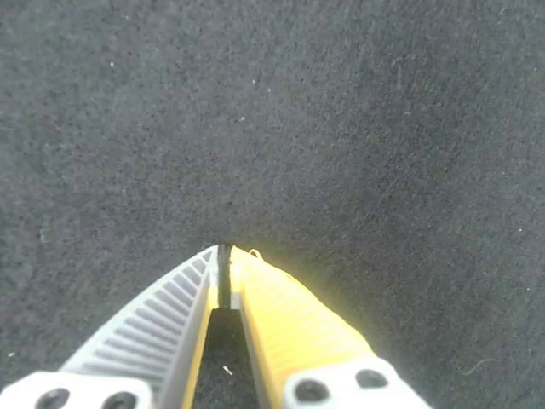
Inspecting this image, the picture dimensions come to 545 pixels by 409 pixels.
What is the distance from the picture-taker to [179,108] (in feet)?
0.42

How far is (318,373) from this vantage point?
0.07 m

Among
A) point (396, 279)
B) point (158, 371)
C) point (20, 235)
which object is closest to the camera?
point (158, 371)

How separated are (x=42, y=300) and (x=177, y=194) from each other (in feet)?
0.17

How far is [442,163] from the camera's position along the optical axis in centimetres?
16.3

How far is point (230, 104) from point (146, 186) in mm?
40

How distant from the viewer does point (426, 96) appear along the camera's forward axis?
160 millimetres

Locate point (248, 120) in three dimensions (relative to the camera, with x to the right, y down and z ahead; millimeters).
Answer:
(-5, -28, 138)

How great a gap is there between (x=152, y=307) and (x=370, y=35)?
125 millimetres

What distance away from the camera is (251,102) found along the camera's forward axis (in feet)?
0.45

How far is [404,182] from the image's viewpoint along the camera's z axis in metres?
0.16

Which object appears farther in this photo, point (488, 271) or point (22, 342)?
point (488, 271)

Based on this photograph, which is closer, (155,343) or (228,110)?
(155,343)

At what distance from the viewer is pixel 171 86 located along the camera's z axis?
5.02 inches

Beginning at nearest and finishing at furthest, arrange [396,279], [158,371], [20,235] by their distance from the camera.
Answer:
[158,371] < [20,235] < [396,279]

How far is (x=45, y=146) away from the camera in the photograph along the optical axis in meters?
0.11

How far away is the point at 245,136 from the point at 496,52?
0.12 m

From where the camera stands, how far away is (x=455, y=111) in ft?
0.54

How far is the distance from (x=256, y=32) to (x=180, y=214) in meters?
0.07

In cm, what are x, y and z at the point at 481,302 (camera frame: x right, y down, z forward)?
(9.8, 4.6, 17.4)

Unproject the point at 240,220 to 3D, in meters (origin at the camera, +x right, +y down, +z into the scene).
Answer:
(-0.008, 0.007, 0.142)

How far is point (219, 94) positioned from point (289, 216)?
52 mm
